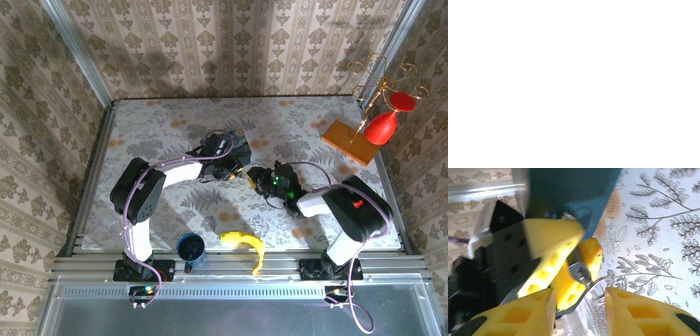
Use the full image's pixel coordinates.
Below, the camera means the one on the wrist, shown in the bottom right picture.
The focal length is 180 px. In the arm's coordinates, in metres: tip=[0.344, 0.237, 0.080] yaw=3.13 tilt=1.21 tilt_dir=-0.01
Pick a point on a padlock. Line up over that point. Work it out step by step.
Padlock: pixel (581, 274)
Where the gripper would land: (671, 267)
Gap right in the image ≈ -0.029 m
Gap up in the image ≈ -0.010 m
Image right, in the arm's axes = (cos(yaw), sin(yaw)) = (cos(3.13), sin(3.13)) = (-1.000, 0.012)
Image up, in the arm's axes = (-sin(yaw), cos(yaw)) = (-0.012, -1.000)
Move = gap right · image right + gap up · image up = -0.029 · (-1.000, 0.012) + (-0.010) · (-0.012, -1.000) = (0.029, 0.010) m
Target = tip + move = (0.344, 0.237) + (0.029, 0.010) = (0.373, 0.247) m
Length of the move = √(0.029² + 0.010²) = 0.031 m
Lined up already (within 0.02 m)? 0.031 ≥ 0.02, so no
